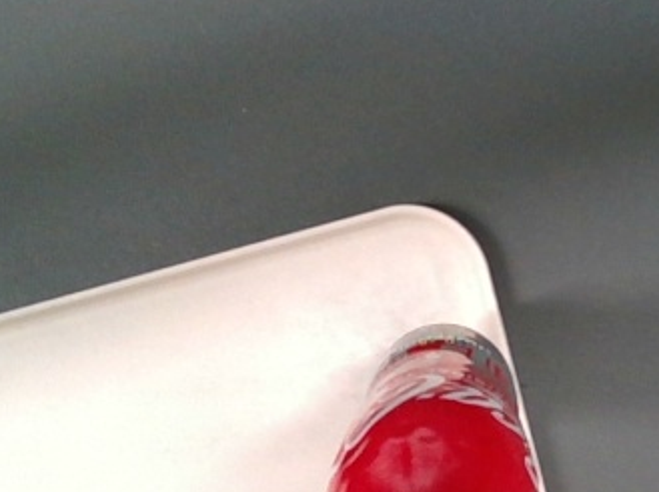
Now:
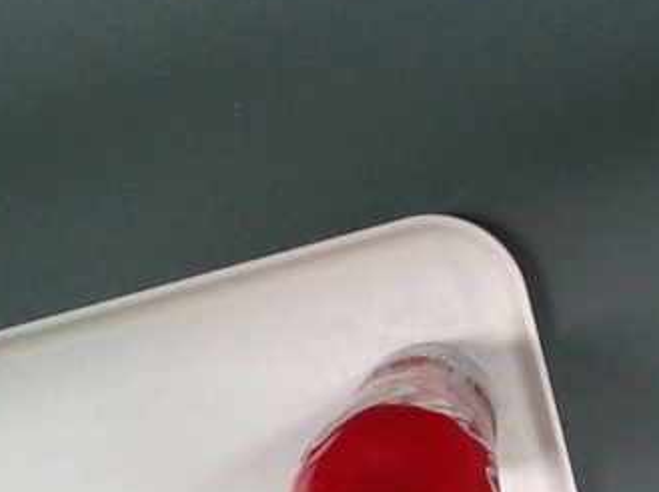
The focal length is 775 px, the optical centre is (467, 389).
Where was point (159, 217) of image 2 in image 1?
[177, 205]
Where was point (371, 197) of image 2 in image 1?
[357, 188]
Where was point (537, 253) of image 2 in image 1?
[499, 236]
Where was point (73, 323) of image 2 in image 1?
[106, 295]
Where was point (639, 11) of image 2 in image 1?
[587, 26]
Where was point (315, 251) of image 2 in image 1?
[309, 235]
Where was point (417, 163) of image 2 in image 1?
[396, 159]
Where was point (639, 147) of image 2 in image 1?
[588, 144]
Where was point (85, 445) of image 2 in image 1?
[117, 399]
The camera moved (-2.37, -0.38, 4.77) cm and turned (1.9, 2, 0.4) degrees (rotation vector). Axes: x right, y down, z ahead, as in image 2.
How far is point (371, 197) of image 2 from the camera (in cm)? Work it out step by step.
Match in image 1: (357, 188)
Lens distortion: small
Without the rotation = (357, 188) rotated by (-1.9, -2, -0.4) degrees = (329, 215)
Parallax in x = 329 − 371 = -42 px
Pixels from centre = 329 − 467 = -138 px
Depth = (focal length × move right − pixels from centre × move ahead) / parallax = (775 × (-2.37) − (-138) × 4.77) / (-42) = (-1836.75 − (-658.26)) / (-42) = -1178.49 / (-42) = 28.1 cm
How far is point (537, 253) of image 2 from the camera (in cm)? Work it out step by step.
Match in image 1: (499, 236)
Lens distortion: small
Without the rotation = (499, 236) rotated by (-1.9, -2, -0.4) degrees = (471, 263)
Parallax in x = 471 − 537 = -66 px
Pixels from centre = 471 − 467 = 4 px
Depth = (focal length × move right − pixels from centre × move ahead) / parallax = (775 × (-2.37) − 4 × 4.77) / (-66) = (-1836.75 − 19.08) / (-66) = -1855.83 / (-66) = 28.1 cm
